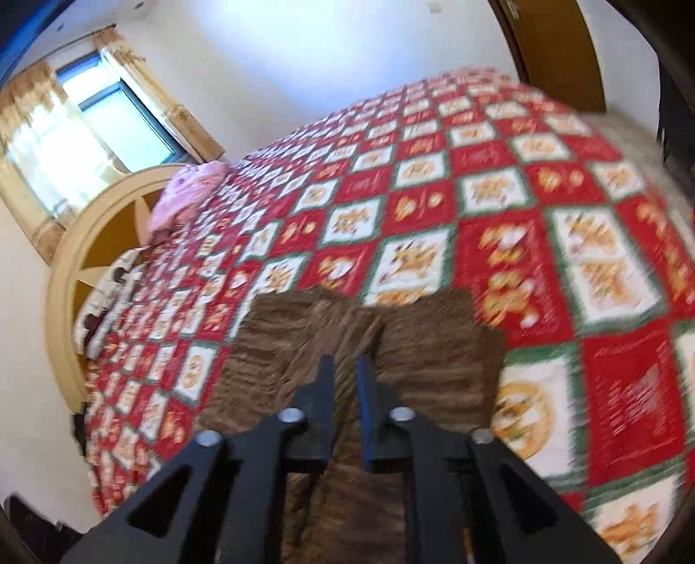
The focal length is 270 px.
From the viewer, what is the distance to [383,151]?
46.3 centimetres

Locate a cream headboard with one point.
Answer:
(87, 247)

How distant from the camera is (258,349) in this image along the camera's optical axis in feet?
0.78

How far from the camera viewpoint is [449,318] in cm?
17.2

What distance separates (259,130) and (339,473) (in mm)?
2509

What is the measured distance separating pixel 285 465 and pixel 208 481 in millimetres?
22

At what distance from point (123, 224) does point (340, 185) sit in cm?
153.0

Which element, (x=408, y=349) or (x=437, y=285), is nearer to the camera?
(x=408, y=349)

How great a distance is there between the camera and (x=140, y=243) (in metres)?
1.29

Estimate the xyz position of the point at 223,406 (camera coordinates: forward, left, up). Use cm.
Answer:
(22.4, 11.3, -10.7)

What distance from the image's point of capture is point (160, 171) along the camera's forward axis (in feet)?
4.50

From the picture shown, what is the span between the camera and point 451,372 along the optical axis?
0.15m

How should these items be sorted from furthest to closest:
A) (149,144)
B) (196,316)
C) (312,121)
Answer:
(312,121) → (149,144) → (196,316)

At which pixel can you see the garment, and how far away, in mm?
(434, 347), 167 mm

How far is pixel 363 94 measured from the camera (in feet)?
5.34

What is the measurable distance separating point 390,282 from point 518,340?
0.447ft

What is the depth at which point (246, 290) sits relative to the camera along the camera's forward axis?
39.0cm

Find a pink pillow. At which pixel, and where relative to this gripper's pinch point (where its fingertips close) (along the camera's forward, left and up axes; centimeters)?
(187, 195), offset (107.1, 83.0, 58.4)

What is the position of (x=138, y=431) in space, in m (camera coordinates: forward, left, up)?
(0.326, 0.360, -0.241)

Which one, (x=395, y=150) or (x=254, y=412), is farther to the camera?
(x=395, y=150)
